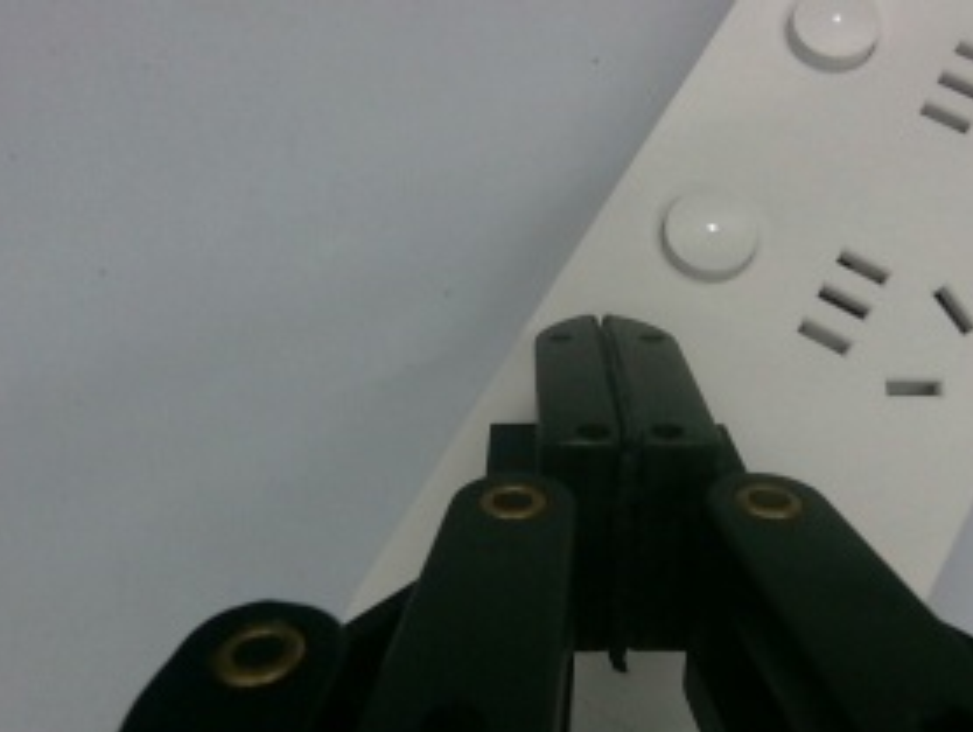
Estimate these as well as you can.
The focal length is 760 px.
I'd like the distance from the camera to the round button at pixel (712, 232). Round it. 11 cm.
